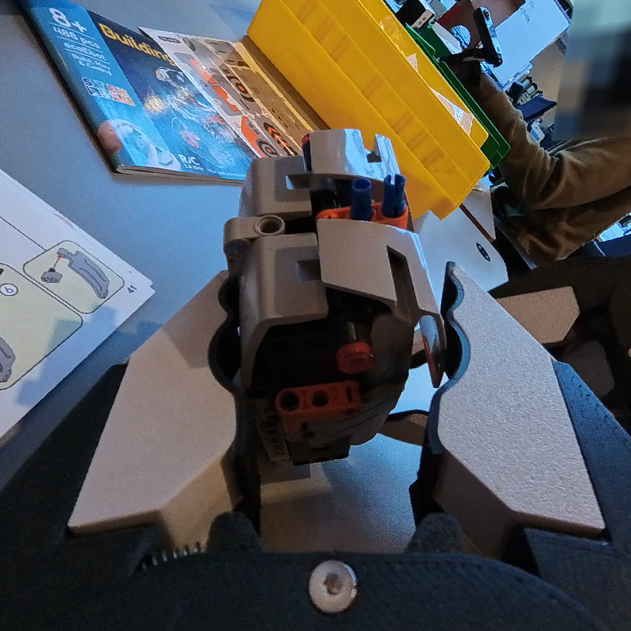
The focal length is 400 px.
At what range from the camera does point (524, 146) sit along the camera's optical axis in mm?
947

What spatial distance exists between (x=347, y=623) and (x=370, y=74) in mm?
439

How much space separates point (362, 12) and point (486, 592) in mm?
443

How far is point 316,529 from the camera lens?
173mm

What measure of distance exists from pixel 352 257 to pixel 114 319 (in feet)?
0.383

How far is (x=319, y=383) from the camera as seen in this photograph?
98mm

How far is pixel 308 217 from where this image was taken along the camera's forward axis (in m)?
0.103

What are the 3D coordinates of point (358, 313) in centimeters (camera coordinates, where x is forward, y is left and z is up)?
(8.7, -1.0, 0.1)

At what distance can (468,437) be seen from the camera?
0.072 metres

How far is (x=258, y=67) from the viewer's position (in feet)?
1.284

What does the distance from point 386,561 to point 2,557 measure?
54mm

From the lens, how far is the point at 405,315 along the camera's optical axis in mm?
84

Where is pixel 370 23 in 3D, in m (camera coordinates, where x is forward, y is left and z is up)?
(0.363, -0.053, 0.271)

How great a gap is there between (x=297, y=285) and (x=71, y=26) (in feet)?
0.817

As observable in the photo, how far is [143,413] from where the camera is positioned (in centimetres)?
8.2

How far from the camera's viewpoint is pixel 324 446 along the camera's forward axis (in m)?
0.126

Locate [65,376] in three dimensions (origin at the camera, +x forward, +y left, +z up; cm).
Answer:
(14.1, 8.2, -2.0)

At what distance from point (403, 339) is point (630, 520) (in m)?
0.048
